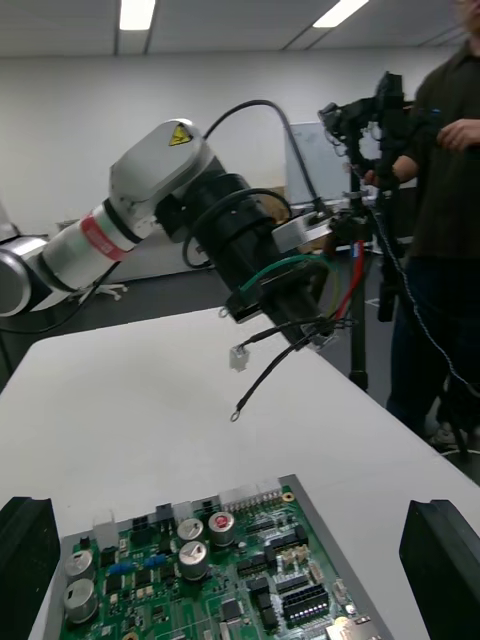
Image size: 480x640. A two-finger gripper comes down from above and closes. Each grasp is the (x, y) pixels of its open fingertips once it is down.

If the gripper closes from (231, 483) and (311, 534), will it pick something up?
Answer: No

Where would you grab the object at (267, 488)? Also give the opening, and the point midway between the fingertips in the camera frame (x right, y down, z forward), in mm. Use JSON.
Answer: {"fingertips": [[164, 496], [255, 546]], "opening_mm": 89, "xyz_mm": [-21, 149, 293]}

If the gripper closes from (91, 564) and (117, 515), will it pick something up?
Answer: Yes

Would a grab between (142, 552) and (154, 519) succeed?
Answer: No

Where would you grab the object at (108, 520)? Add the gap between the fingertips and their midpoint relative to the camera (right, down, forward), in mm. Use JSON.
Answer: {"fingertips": [[101, 560], [124, 518]], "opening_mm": 36, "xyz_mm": [-87, 158, 282]}

